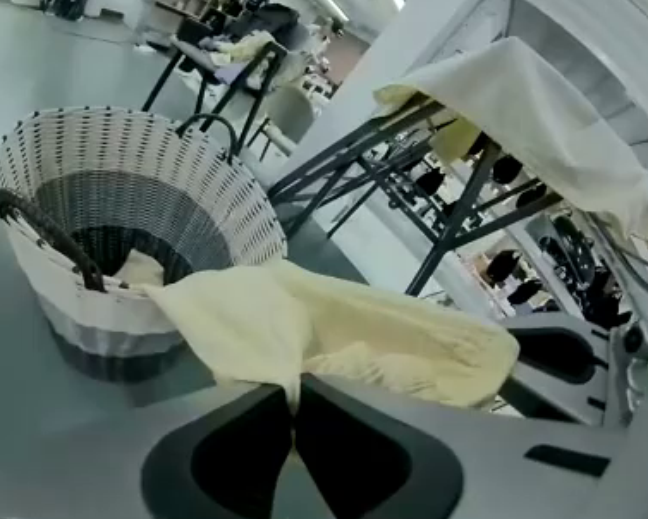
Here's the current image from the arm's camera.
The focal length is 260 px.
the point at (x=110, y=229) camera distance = 18.2 inches.
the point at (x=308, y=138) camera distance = 47.9 inches.
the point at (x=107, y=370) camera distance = 15.5 inches.
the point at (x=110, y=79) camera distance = 40.1 inches.
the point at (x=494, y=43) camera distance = 12.4 inches.
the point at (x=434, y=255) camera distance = 19.4 inches.
